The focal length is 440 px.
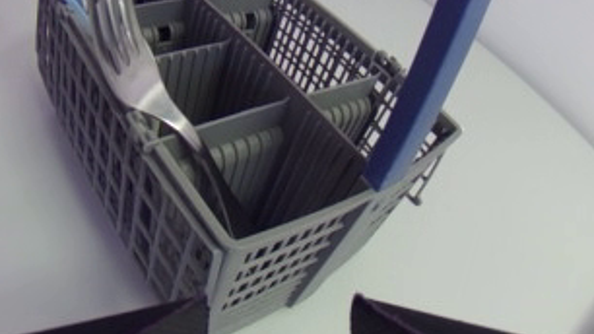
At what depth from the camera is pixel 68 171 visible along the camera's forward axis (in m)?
0.27

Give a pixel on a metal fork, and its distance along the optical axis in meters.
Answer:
(138, 68), 0.157 meters

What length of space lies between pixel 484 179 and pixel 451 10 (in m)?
0.32

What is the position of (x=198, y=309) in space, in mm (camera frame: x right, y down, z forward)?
(-26, 38, 111)

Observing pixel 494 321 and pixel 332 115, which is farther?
pixel 494 321

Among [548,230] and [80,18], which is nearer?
[80,18]

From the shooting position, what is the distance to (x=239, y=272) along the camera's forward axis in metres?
0.16

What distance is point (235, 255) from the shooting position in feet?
0.46

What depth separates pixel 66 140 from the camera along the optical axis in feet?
0.93

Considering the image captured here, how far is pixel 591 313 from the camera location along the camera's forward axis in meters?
0.33

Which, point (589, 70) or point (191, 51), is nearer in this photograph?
point (191, 51)

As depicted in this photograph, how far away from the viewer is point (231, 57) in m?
0.23

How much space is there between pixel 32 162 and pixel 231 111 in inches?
5.87

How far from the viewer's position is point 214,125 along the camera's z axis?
180 mm

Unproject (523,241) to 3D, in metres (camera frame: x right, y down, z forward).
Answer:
(0.209, 0.066, 0.365)

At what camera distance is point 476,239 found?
347mm

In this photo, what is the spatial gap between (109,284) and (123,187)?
0.08 meters

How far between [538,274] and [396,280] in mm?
155
